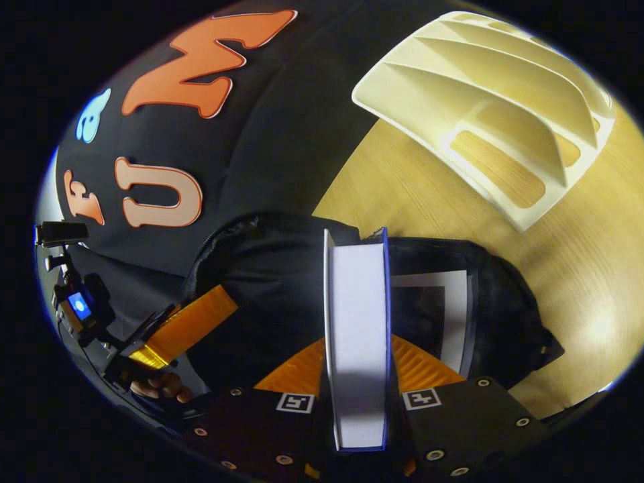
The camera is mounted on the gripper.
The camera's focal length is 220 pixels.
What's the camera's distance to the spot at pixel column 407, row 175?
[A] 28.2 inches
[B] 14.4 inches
B

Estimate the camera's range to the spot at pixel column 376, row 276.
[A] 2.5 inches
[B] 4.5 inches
B

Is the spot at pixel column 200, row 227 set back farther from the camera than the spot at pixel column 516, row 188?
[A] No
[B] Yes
B

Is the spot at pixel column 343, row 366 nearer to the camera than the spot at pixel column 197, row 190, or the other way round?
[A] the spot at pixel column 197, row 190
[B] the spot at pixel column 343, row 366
B

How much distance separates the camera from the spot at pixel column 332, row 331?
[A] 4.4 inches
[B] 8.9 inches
A

